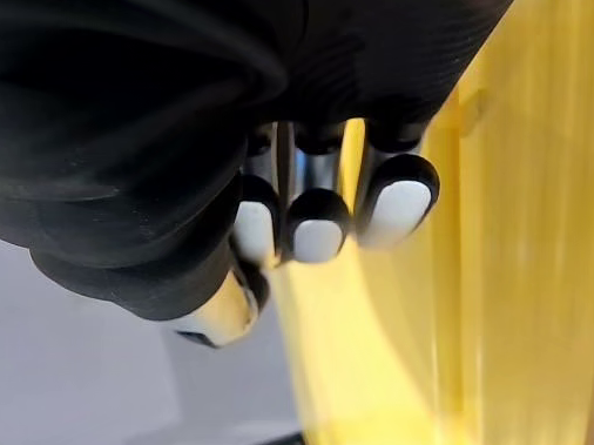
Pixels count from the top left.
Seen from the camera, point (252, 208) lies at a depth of 10.8 centimeters.
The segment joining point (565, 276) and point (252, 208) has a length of 15.8 centimeters.
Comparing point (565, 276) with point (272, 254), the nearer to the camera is point (272, 254).
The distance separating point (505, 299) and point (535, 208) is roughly 4.3 centimeters.
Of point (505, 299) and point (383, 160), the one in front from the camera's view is point (383, 160).
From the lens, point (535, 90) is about 15.1 centimeters away.
